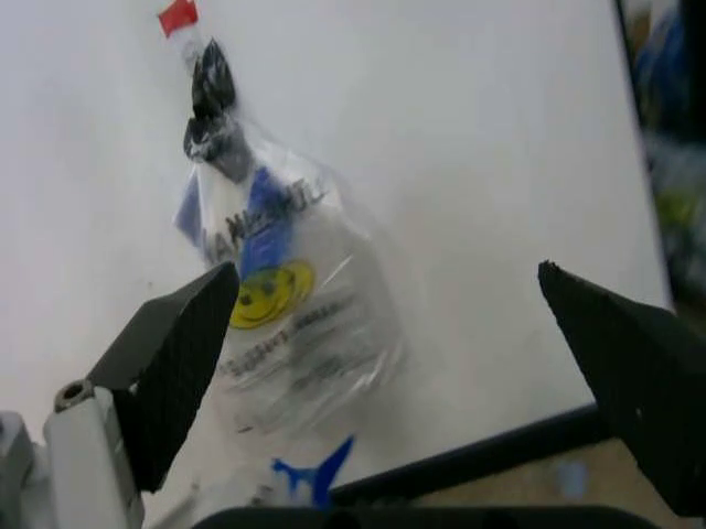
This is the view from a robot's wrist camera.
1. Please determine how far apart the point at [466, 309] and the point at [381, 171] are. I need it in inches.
7.7 inches
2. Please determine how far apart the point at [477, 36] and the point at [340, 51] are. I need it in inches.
6.8 inches
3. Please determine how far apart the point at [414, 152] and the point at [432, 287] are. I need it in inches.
5.9 inches
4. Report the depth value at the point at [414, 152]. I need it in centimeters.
48.4 centimeters
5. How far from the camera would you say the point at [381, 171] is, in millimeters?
497 millimeters
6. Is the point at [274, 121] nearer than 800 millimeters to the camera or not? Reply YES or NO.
YES
